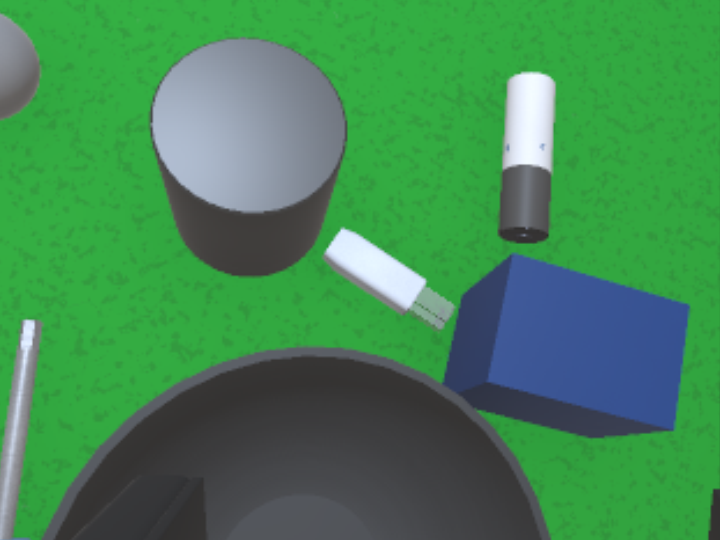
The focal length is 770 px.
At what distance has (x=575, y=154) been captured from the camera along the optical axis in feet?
1.105

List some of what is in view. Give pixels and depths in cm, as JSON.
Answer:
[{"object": "cylinder", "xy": [248, 151], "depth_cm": 23.4}, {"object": "block", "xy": [568, 351], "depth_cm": 24.5}, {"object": "battery", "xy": [526, 158], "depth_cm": 31.0}, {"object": "plug", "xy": [387, 279], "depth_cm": 29.7}]

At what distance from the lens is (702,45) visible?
0.362 metres

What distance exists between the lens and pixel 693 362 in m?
0.320

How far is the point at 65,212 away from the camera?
300mm

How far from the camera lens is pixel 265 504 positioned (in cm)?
27.9

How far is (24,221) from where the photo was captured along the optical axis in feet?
0.976
